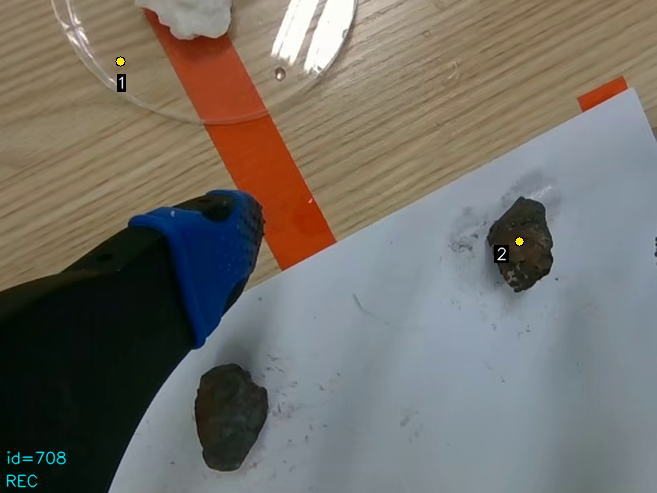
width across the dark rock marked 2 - 0.019 m
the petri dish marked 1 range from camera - 0.156 m
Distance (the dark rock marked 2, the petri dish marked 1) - 0.137 m
